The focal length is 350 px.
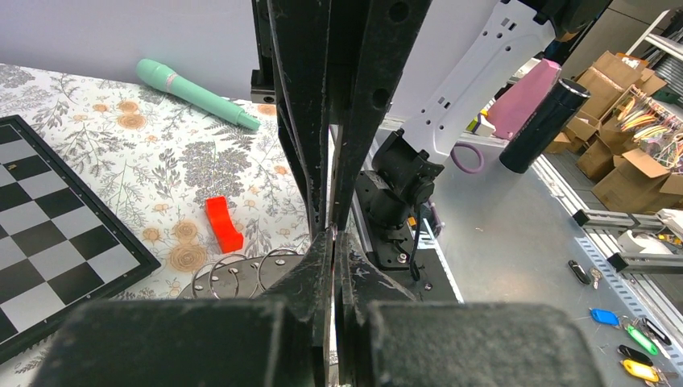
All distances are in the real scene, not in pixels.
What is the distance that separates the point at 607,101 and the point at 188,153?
3.69m

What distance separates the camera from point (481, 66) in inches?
15.54

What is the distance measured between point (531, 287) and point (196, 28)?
712 millimetres

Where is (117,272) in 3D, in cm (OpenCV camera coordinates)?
(-23.7, 7.9, 36.0)

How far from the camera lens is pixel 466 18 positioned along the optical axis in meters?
0.68

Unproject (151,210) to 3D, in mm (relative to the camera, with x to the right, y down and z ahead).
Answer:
(-250, 17, 449)

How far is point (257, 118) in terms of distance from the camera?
2.146 feet

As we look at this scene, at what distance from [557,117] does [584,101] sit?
0.05 metres

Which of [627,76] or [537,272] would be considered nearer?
[537,272]

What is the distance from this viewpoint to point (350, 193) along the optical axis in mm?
157

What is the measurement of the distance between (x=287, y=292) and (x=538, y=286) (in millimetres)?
596

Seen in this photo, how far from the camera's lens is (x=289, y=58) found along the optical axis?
120mm

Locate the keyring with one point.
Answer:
(229, 282)

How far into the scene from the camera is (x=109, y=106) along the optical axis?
55.8cm

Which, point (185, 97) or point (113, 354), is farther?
point (185, 97)

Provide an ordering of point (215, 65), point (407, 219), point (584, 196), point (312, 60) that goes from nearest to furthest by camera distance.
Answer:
point (312, 60), point (407, 219), point (215, 65), point (584, 196)

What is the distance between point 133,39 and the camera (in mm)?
590

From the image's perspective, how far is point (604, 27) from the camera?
326.5 centimetres
